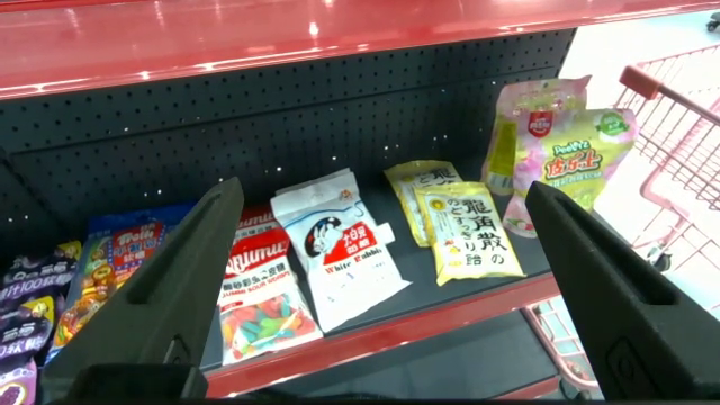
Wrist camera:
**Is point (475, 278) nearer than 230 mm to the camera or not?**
Nope

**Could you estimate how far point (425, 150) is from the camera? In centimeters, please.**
About 70.6 cm.

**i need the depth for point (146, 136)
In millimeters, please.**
533 mm.

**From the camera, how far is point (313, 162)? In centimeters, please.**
Around 64.8 cm.

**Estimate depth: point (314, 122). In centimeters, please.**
Close to 59.7 cm.

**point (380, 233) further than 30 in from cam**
Nope

